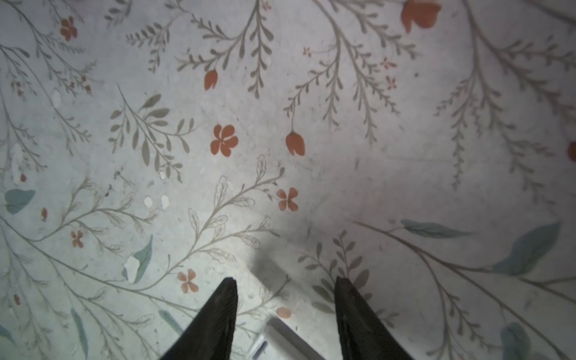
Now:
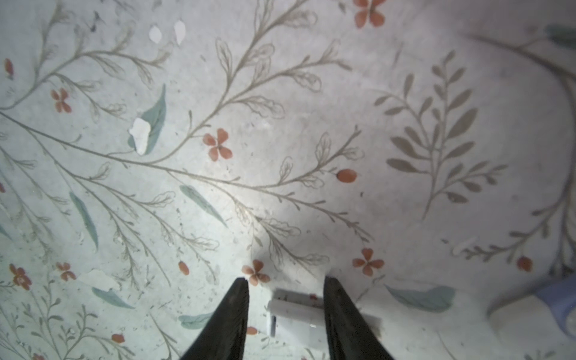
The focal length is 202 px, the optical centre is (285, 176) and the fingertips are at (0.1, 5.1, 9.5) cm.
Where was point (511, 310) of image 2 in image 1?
out of view
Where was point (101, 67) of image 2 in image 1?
[109, 219]
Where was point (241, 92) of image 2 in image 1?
[205, 245]
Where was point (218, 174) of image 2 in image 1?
[187, 303]
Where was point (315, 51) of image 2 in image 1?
[254, 222]
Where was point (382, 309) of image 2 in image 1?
out of view
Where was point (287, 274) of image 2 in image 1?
out of view
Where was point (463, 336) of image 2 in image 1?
out of view
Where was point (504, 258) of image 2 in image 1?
out of view
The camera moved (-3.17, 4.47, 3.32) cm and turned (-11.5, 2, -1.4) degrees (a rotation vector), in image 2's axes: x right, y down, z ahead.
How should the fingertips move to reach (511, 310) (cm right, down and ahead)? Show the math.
Match in image 1: out of view, so can't triangulate
Depth: about 7.9 cm
Right of the camera: about 8.9 cm
Down from the camera: about 4.9 cm
Offset = (right, down, depth) - fingertips = (8.9, 4.9, 7.9) - (0.1, 5.1, 9.5) = (8.8, -0.2, -1.6) cm
Would the fingertips close on that exact spot? no
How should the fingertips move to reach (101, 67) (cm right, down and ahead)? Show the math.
Match in image 1: (109, 219)
Lens distortion: small, but non-square pixels can throw off triangulation
Depth: about 9.4 cm
Right of the camera: about -8.6 cm
Down from the camera: about -4.8 cm
Offset = (right, down, depth) - fingertips = (-8.6, -4.8, 9.4) - (0.1, 5.1, 9.5) = (-8.7, -9.9, -0.1) cm
Would the fingertips close on that exact spot? no
